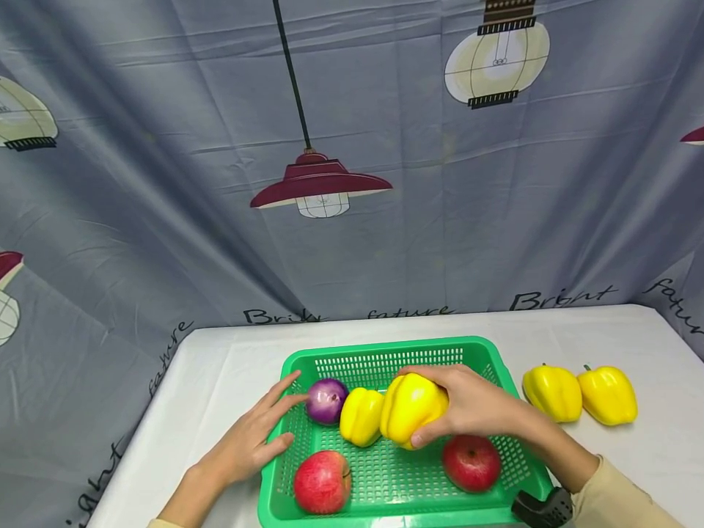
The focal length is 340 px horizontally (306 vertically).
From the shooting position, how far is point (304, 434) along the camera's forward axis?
1.781 feet

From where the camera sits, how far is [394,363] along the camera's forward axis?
56.5 cm

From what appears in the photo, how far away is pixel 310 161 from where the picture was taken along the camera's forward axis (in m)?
0.466

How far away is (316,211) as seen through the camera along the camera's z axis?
0.527m

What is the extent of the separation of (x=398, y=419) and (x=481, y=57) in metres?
0.473

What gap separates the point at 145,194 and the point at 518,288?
0.667 meters

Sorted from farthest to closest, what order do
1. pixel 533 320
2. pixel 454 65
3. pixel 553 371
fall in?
1. pixel 533 320
2. pixel 553 371
3. pixel 454 65

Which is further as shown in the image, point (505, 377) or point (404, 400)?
point (505, 377)

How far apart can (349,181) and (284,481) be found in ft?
1.487

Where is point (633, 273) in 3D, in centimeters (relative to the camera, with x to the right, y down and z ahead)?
(54.8, 2.0, 64.8)

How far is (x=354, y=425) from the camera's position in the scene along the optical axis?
51.9cm

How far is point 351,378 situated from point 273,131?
0.423 meters

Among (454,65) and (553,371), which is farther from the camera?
(553,371)

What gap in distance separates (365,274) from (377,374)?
0.646 ft

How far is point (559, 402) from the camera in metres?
0.508

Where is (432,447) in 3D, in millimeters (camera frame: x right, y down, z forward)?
(122, 307, 515)

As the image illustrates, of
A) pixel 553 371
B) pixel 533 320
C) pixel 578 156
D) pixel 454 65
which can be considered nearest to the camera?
pixel 454 65

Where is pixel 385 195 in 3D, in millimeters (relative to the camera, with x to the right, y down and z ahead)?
(51, -114, 518)

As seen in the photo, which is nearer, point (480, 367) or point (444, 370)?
point (444, 370)

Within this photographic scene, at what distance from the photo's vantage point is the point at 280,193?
0.496 m

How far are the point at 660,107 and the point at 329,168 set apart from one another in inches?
17.05

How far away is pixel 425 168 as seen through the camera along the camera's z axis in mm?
487

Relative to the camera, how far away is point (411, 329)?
71.8cm
